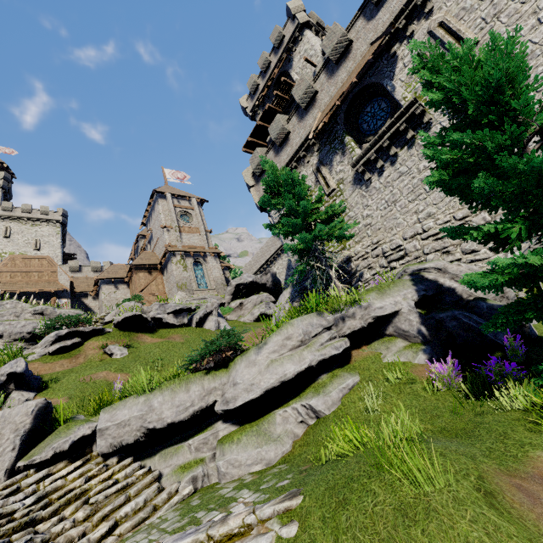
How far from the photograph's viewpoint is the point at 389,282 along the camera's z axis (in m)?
8.73

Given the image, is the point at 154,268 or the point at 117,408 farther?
the point at 154,268

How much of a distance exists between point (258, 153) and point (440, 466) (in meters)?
22.2

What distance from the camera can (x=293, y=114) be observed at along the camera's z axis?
19172 millimetres

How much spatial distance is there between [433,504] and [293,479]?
2.39 m

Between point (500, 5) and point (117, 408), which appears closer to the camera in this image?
point (117, 408)

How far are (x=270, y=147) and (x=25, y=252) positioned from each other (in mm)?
48751

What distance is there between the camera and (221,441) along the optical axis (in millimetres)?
6645

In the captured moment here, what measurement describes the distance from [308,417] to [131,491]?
4.18 m

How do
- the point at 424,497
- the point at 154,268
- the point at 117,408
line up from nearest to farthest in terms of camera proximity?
the point at 424,497, the point at 117,408, the point at 154,268

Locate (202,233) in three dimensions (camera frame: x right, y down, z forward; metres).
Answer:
(-8.73, -4.77, 34.28)

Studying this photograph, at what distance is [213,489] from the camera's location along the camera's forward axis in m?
5.71

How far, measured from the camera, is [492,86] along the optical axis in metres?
4.18

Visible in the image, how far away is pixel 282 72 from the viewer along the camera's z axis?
2898cm

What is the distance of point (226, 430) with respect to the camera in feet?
23.2

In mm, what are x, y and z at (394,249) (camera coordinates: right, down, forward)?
(6156, -1079, 13539)

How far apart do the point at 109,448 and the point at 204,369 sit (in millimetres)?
2899

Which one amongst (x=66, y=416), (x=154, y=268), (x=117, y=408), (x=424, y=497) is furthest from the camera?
(x=154, y=268)

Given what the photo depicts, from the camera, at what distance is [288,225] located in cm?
1266

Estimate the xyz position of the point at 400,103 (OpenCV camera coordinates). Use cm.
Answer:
(649, -846, 1370)

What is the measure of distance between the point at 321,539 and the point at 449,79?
285 inches

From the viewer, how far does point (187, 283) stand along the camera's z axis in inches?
1161

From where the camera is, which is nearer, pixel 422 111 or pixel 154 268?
pixel 422 111
